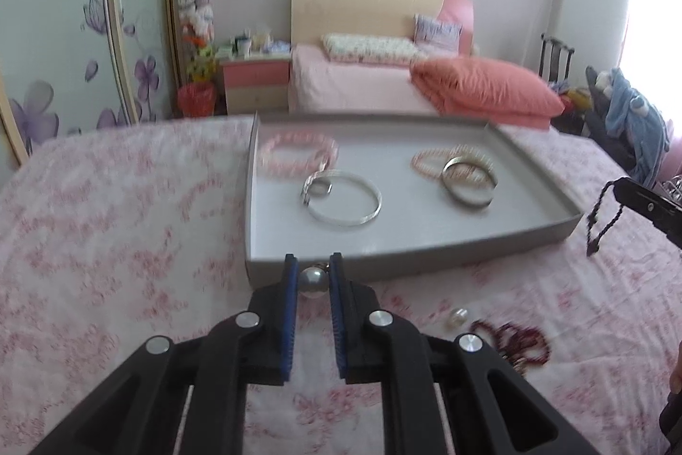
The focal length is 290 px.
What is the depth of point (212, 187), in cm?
27.5
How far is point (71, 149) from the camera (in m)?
0.331
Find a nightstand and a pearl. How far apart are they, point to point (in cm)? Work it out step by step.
Nightstand: at (254, 83), depth ≈ 182.0 cm
Pearl: at (313, 280), depth ≈ 11.6 cm
Difference across the image ≈ 84.1 cm
Depth difference = 182.0 - 11.6 = 170.4 cm
Straight-line distance = sqrt(difference across the image^2 + depth difference^2) = sqrt(84.1^2 + 170.4^2) = 190.0 cm
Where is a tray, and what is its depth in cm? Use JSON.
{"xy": [422, 232], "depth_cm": 23.7}
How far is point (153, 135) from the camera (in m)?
0.356
